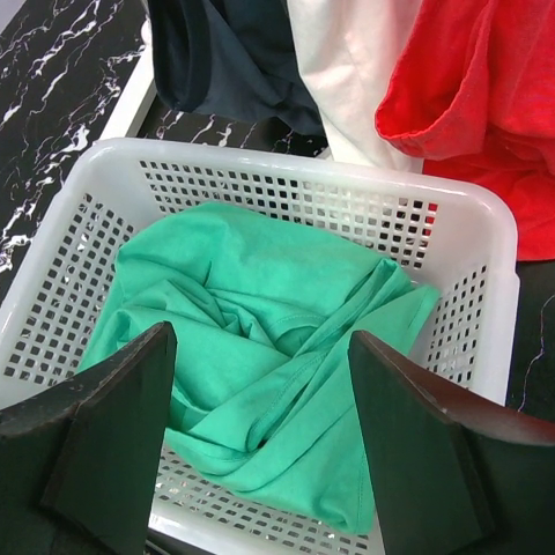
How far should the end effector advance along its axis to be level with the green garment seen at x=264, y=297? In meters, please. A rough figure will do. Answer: 0.13 m
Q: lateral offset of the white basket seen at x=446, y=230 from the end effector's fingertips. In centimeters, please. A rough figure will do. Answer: right by 14 cm
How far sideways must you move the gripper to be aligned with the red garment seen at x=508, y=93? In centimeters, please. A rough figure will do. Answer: right by 13 cm
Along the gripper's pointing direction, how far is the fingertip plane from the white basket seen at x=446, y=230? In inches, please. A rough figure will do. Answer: 6 in
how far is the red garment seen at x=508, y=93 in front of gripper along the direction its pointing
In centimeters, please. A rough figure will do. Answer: 15 cm
